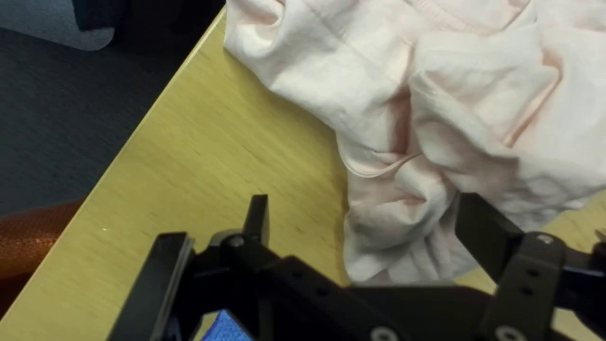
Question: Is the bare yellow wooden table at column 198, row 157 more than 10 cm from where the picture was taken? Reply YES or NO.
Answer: YES

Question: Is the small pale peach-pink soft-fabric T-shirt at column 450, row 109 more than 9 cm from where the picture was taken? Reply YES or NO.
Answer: YES

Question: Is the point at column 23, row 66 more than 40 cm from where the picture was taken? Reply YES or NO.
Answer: YES

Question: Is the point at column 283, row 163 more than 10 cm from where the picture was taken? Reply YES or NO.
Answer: YES

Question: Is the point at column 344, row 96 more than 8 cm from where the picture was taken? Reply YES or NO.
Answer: YES

